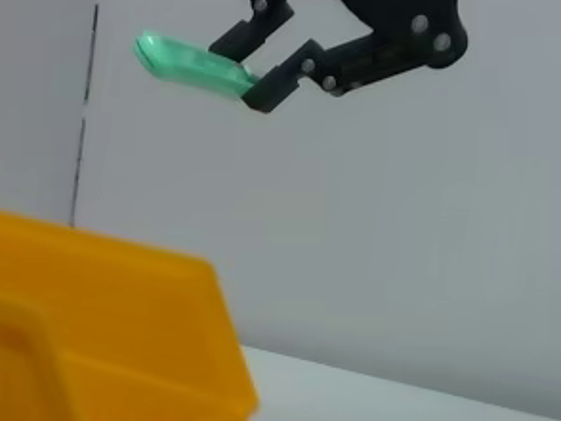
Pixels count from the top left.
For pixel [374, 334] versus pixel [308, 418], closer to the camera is pixel [308, 418].
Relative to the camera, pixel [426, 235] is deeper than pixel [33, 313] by 428 mm.
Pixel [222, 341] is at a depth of 532 mm.
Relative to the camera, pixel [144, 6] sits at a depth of 854 mm.
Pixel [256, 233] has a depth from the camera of 864 mm.
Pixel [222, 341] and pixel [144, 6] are 392 mm apart.
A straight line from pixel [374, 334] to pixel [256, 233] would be 114 mm long.
